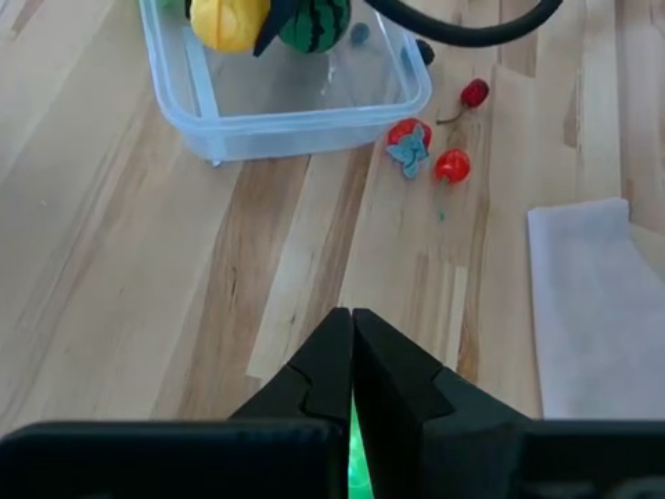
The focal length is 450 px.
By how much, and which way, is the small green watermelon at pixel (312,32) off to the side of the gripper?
Left: 1.5 centimeters.
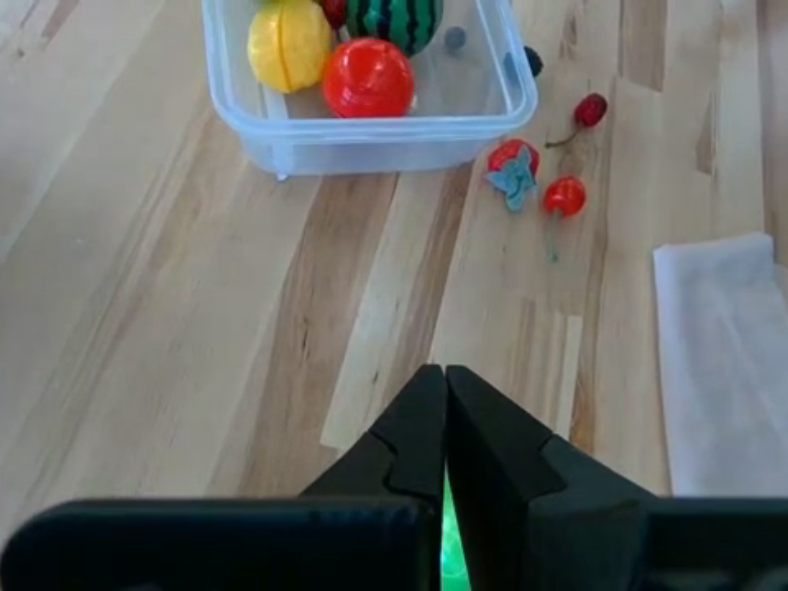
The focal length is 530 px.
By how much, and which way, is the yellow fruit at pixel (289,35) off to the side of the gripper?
Left: 7.7 centimeters.
